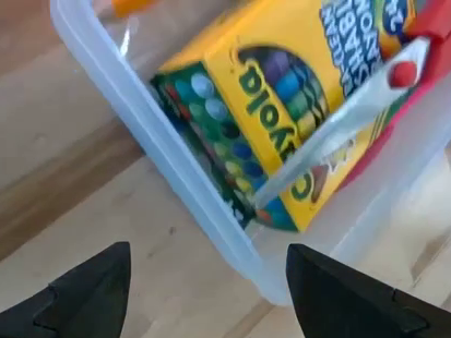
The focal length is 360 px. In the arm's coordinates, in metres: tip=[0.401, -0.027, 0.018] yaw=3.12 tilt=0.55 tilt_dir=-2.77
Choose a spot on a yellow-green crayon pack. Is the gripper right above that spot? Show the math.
Yellow-green crayon pack: at (272, 67)
Where the gripper would land: (168, 238)
Error right in the picture ~ 0.029 m
Error up in the picture ~ 0.063 m
Picture right, in the arm's axes = (cos(yaw), sin(yaw)) = (cos(3.12), sin(3.12)) = (-1.000, 0.022)
Picture up, in the arm's axes = (-sin(yaw), cos(yaw)) = (-0.022, -1.000)
Move = error right * picture right + error up * picture up = 0.029 * (-1.000, 0.022) + 0.063 * (-0.022, -1.000) = (-0.030, -0.062) m
New position = tip + move = (0.401, -0.027) + (-0.030, -0.062) = (0.371, -0.089) m
Distance to move = sqrt((-0.030)**2 + (-0.062)**2) = 0.069 m
Lined up (within 0.02 m)? 0.069 >= 0.02, so no
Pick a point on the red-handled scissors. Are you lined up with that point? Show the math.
Red-handled scissors: at (403, 72)
Where the gripper would land: (168, 238)
Error right in the picture ~ 0.090 m
Error up in the picture ~ 0.065 m
Picture right, in the arm's axes = (cos(yaw), sin(yaw)) = (cos(3.12), sin(3.12)) = (-1.000, 0.022)
Picture up, in the arm's axes = (-sin(yaw), cos(yaw)) = (-0.022, -1.000)
Move = error right * picture right + error up * picture up = 0.090 * (-1.000, 0.022) + 0.065 * (-0.022, -1.000) = (-0.091, -0.063) m
New position = tip + move = (0.401, -0.027) + (-0.091, -0.063) = (0.310, -0.090) m
Distance to move = sqrt((-0.091)**2 + (-0.063)**2) = 0.111 m
Lined up (within 0.02 m)? 0.111 >= 0.02, so no
